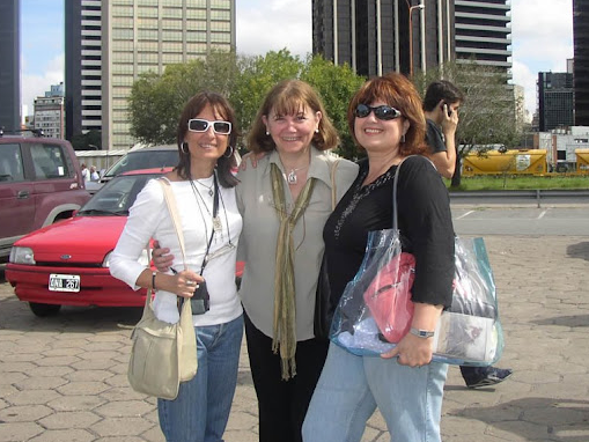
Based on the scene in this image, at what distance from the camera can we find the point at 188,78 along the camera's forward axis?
71.3 metres

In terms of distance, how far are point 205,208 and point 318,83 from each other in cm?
4995

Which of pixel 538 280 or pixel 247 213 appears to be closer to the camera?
pixel 247 213

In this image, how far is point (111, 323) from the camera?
22.9ft

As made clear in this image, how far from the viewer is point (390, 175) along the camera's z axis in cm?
228

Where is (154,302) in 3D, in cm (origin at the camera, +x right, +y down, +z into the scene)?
(-50, 29, 246)

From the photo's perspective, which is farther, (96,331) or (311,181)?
(96,331)

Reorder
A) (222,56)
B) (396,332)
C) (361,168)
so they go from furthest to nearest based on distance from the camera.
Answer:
(222,56) → (361,168) → (396,332)

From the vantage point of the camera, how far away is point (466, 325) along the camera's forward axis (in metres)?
2.13

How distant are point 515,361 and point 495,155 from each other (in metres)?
44.4

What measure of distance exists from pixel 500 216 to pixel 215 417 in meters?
18.2

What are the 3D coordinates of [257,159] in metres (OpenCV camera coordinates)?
(-0.15, -0.26, 2.80)

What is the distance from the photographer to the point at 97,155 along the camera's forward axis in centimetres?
7662

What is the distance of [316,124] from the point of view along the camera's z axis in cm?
272

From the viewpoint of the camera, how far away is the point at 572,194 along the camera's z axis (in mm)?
25360

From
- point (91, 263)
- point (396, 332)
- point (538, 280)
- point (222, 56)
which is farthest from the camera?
point (222, 56)

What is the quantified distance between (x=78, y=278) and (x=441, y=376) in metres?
4.89

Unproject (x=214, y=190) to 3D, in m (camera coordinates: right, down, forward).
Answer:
(-0.30, -0.12, 2.60)

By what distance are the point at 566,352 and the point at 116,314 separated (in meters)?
4.59

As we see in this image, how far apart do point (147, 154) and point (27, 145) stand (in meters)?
1.72

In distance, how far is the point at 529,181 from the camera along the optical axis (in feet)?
136

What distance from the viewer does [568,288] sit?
8.34m

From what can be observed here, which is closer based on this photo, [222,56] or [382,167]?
[382,167]
